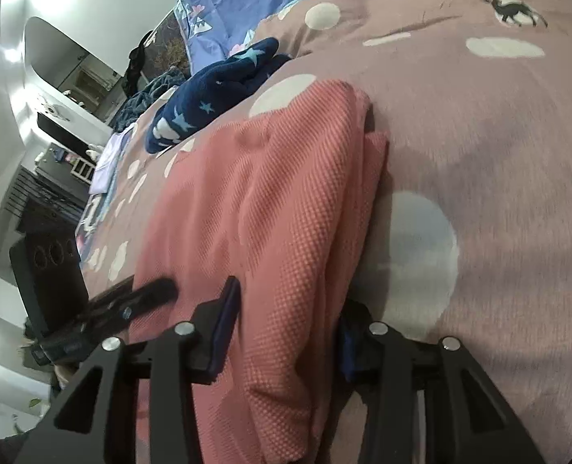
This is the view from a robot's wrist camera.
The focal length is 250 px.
From where the picture was taken, the point at x=189, y=244 is about 12.2 cm away.
From where the picture was taken, the point at x=106, y=114 is about 263.1 cm away.
From where the picture was taken, the point at x=199, y=244 is about 11.8 cm away.
From where the picture was taken, the point at x=99, y=107 is about 261.7 cm away.
From where the picture was taken, the point at x=148, y=31 is about 87.4 cm away.
From where the picture was taken, the point at x=115, y=129 is about 94.7 cm away.
The estimated distance from the point at x=115, y=129 to the point at x=199, y=244 is 124.9 cm.
The camera sees the point at x=379, y=348 at a depth of 6.5 cm.
